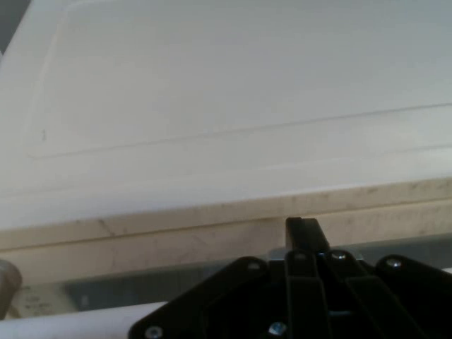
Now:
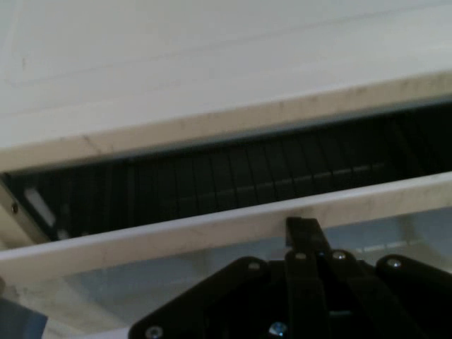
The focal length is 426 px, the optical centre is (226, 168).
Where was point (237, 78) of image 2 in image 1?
[252, 169]
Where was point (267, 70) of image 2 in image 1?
[281, 164]
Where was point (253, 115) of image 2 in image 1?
[265, 207]
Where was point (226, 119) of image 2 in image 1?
[239, 209]
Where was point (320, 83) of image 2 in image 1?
[332, 182]
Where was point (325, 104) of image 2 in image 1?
[336, 201]
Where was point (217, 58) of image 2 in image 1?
[234, 147]
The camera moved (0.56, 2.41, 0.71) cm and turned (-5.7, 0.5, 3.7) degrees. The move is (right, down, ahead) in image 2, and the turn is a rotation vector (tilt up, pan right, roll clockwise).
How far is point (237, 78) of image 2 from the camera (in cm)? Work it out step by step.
In image 1: (252, 169)
Lens distortion: small
Corrected for the turn = (252, 169) rotated by (5.7, -0.5, -3.7) degrees = (247, 125)
Disparity in y = 125 - 78 = 47 px
Pixels from centre = 125 - 168 = -43 px
Depth = (focal length × move down - pixels from centre × move ahead) / disparity = (426 × 2.41 - (-43) × 0.71) / 47 = (1026.66 - (-30.53)) / 47 = 1057.19 / 47 = 22.5 cm
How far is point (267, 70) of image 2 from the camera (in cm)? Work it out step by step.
In image 1: (281, 164)
Lens distortion: small
Corrected for the turn = (281, 164) rotated by (5.7, -0.5, -3.7) degrees = (276, 118)
Disparity in y = 118 - 70 = 48 px
Pixels from centre = 118 - 168 = -50 px
Depth = (focal length × move down - pixels from centre × move ahead) / disparity = (426 × 2.41 - (-50) × 0.71) / 48 = (1026.66 - (-35.5)) / 48 = 1062.16 / 48 = 22.1 cm
